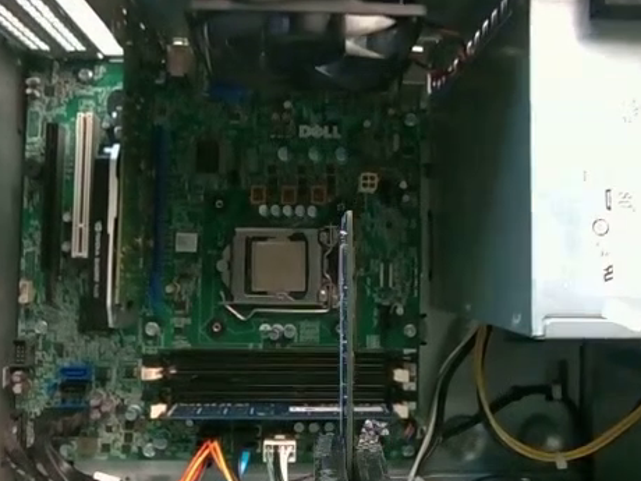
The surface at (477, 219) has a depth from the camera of 27 cm.
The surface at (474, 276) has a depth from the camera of 27 cm.
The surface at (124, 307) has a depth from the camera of 28 cm.
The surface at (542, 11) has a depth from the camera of 21 cm.
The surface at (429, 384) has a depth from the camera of 35 cm.
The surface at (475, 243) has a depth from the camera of 27 cm.
